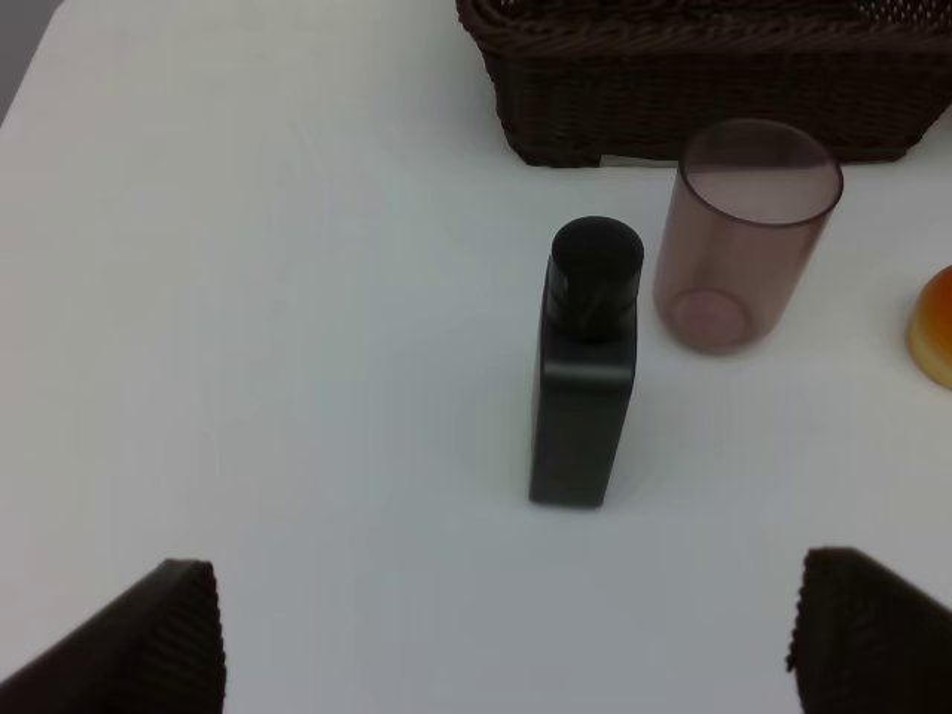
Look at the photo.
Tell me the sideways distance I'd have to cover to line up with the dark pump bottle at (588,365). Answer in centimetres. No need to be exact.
right: 3

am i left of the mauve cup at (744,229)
yes

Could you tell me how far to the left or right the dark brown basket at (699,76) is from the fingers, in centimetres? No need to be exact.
right: 10

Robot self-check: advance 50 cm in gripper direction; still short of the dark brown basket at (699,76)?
no

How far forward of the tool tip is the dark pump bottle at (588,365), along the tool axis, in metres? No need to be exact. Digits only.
0.19

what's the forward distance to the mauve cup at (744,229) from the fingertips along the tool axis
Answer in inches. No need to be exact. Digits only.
10

